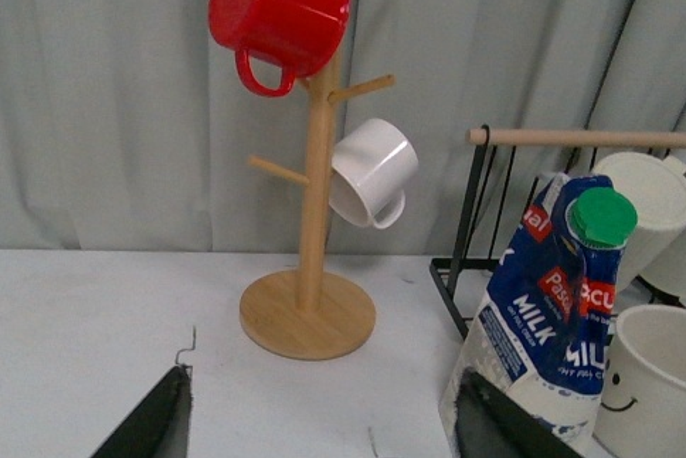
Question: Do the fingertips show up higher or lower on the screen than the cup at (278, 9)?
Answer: The fingertips are lower in the shot.

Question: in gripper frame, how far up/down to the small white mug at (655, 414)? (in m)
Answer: For the arm to point straight at the small white mug at (655, 414), its up/down shift in the gripper frame is 0.202 m down.

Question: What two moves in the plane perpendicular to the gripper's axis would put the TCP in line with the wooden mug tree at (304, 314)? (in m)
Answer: The gripper should go 0.031 m to the right and 0.236 m down.

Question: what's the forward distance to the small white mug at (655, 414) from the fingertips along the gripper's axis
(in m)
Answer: 0.183 m.

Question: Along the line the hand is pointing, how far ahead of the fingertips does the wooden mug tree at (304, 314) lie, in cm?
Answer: It's 34.0 cm.

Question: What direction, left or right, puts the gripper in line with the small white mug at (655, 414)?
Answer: Pretty sure it's right.

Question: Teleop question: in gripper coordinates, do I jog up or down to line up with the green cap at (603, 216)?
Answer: To aim directly at the green cap at (603, 216), the end effector must shift, in its own frame, down.

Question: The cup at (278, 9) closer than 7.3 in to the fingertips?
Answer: no

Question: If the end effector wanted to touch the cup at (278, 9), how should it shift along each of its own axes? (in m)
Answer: Using the gripper's own axes, the move from the fingertips to the cup at (278, 9) is 0.002 m to the right, 0.026 m up and 0.294 m forward.

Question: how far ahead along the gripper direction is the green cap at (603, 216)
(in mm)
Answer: The green cap at (603, 216) is 178 mm ahead.

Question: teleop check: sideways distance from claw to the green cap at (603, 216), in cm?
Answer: It comes to 16.5 cm to the right.

